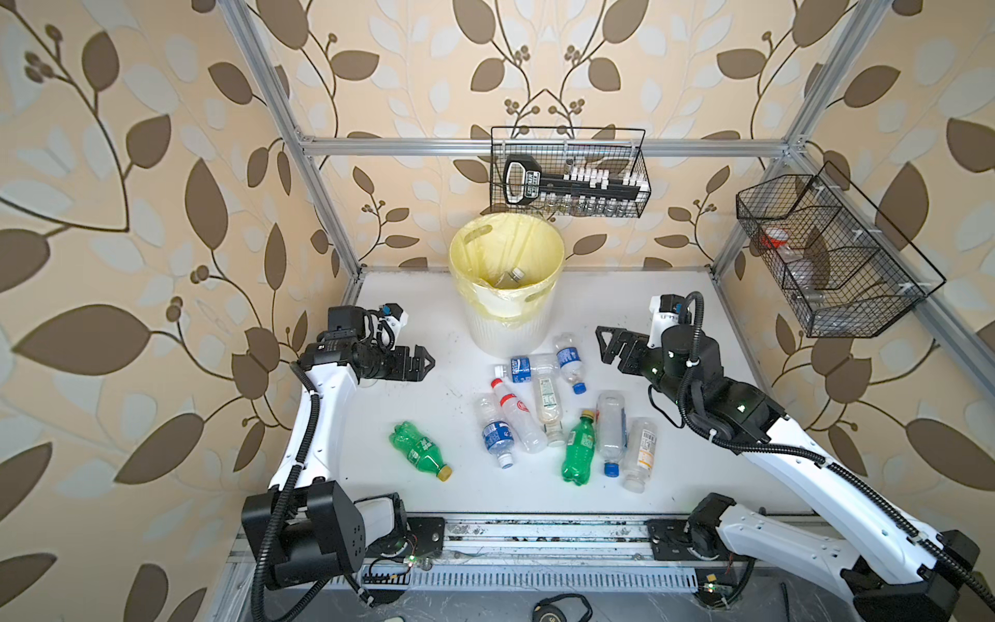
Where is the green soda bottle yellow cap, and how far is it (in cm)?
(419, 449), 80.9 cm
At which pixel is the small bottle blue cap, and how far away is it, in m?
(569, 353), 0.965 m
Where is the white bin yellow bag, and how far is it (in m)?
(506, 268), 1.065 m
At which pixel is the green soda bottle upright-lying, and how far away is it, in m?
(578, 467), 0.830 m
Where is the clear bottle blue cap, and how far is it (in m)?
(611, 413), 0.894 m
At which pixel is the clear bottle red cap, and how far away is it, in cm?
(524, 427), 85.7 cm
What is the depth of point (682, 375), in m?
0.51
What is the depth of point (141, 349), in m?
0.56
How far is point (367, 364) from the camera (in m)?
0.62
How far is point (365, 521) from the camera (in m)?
0.55
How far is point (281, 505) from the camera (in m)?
0.39
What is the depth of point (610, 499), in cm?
80.4
